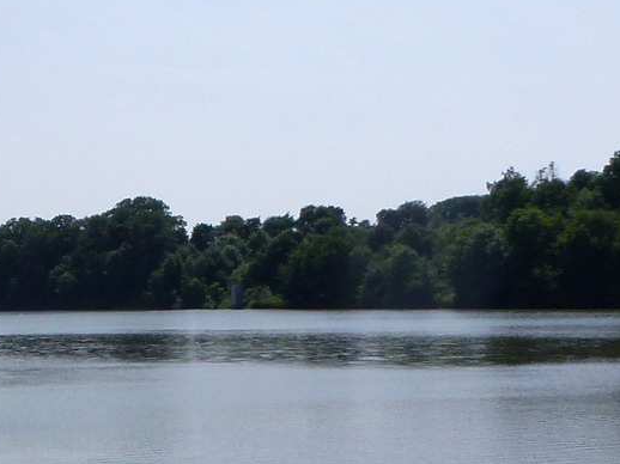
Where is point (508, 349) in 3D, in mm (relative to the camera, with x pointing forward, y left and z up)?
(51944, -7795, -4676)

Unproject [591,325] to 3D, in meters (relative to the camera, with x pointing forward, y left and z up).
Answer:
(73.22, -15.59, -5.25)

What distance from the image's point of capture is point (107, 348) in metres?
61.6

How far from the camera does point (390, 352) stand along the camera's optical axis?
53.2 meters

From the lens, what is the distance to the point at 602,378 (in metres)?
35.9

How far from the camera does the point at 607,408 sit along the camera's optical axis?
2774cm

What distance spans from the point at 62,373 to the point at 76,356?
36.4 ft

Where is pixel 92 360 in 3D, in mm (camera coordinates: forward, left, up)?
(51424, 8618, -5113)

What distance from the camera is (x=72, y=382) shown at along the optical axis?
3949 centimetres

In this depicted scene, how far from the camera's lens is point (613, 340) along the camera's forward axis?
5660 centimetres

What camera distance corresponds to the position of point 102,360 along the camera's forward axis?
51318 mm

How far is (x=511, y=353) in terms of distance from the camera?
162 feet

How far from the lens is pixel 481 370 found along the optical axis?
133ft
